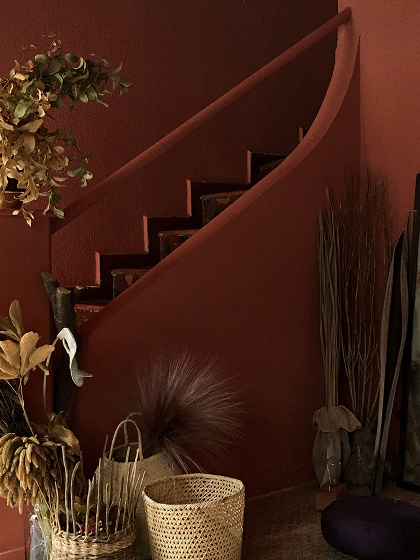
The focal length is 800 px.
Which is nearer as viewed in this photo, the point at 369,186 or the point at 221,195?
the point at 369,186

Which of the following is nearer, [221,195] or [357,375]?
[357,375]

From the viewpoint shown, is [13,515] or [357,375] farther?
[357,375]

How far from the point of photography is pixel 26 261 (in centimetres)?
289

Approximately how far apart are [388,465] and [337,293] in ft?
2.73

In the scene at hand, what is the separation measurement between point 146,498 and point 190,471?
626mm

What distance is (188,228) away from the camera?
15.2 feet

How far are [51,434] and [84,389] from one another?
1.00ft

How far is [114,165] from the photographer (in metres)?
4.39

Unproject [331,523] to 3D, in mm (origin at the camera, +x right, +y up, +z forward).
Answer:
(443, -885, 2930)

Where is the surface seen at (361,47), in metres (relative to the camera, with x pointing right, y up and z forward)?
(0.77, 1.19, 4.01)

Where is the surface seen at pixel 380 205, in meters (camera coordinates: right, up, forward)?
(0.84, 0.37, 3.90)

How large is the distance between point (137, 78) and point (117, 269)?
1122 mm

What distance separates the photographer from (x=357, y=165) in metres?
4.02

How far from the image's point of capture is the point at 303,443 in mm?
3837

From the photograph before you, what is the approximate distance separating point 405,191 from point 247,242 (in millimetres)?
851

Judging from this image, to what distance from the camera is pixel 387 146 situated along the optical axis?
389 centimetres

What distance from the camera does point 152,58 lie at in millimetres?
4586

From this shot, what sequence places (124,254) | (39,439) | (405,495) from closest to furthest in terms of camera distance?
(39,439) < (405,495) < (124,254)

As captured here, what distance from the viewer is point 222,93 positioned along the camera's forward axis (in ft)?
16.0

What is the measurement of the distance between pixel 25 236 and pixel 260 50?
2791 millimetres

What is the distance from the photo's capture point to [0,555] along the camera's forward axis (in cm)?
287

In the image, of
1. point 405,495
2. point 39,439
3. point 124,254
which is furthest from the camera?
point 124,254
